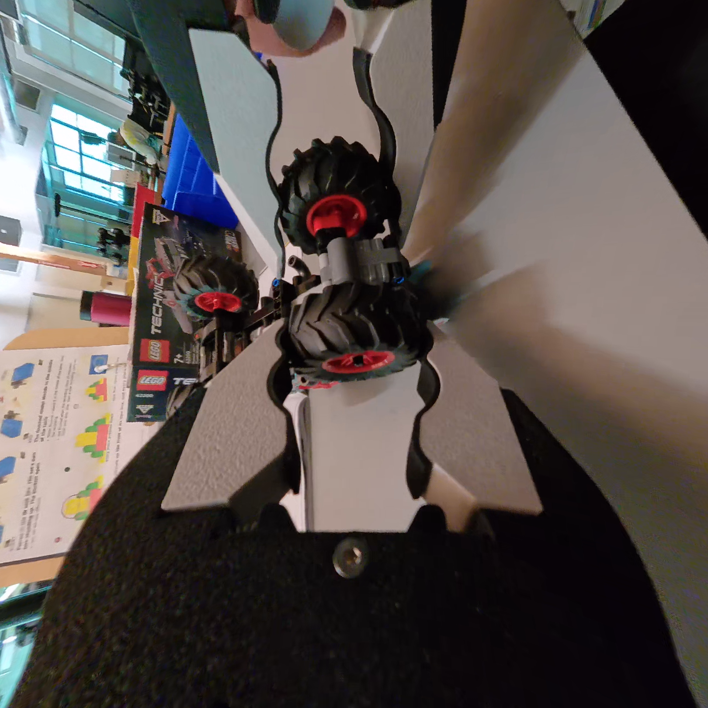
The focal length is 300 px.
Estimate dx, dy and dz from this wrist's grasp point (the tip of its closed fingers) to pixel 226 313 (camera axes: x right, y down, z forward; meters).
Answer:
(-0.086, -0.013, 0.047)

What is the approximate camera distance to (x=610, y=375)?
116mm

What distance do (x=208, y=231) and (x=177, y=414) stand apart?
19.46 inches

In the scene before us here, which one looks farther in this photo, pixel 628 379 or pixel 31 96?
pixel 31 96

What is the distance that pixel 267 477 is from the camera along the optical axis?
2.67 inches

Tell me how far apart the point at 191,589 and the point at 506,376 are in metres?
0.14

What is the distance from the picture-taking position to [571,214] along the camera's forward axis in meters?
0.13

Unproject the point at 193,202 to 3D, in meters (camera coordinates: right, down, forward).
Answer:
(-0.257, -0.241, 0.474)

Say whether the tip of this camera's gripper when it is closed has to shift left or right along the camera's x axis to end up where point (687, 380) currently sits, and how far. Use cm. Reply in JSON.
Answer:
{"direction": "right", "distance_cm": 11.3}

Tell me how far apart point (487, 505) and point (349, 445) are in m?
0.19

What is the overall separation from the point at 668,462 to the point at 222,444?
0.475 ft

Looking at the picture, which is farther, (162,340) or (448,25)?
(162,340)

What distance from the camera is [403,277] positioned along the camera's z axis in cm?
14.4

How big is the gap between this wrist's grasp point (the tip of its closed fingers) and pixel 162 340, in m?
0.34

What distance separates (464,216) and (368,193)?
70 millimetres

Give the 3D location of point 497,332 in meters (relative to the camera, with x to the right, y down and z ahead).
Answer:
(0.074, -0.011, 0.153)

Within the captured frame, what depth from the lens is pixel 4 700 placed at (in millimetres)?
3532

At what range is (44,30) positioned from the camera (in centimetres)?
434.5

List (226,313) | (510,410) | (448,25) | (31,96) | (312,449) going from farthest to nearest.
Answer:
(31,96) → (312,449) → (226,313) → (448,25) → (510,410)

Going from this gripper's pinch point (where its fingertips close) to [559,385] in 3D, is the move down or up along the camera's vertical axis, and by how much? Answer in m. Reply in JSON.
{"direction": "down", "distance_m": 0.028}

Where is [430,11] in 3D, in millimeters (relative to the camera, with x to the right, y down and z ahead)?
(26, -117, 101)

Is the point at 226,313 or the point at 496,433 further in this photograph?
the point at 226,313

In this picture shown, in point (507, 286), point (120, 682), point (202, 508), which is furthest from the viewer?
point (507, 286)

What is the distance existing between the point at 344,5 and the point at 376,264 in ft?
1.06

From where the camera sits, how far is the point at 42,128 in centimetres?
498.1

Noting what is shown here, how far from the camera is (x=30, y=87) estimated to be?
4801 millimetres

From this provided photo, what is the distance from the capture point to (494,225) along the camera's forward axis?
6.22 inches
